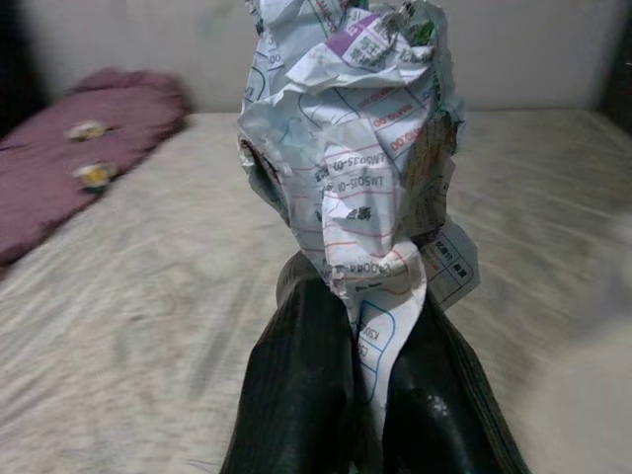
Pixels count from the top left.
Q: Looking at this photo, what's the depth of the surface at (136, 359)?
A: Roughly 20.3 inches.
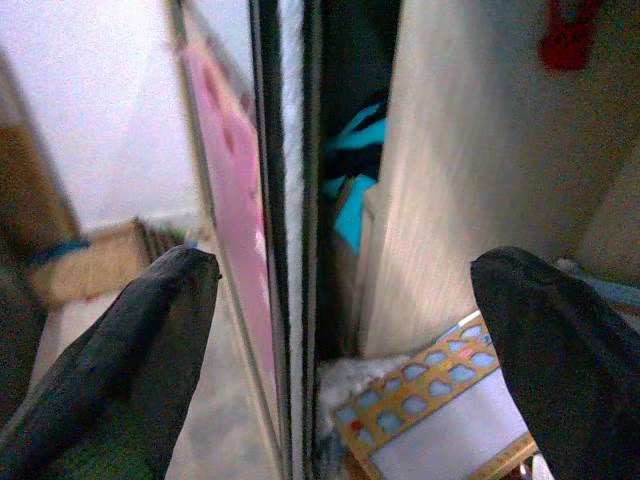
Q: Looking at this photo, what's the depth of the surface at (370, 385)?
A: Roughly 22.2 inches.
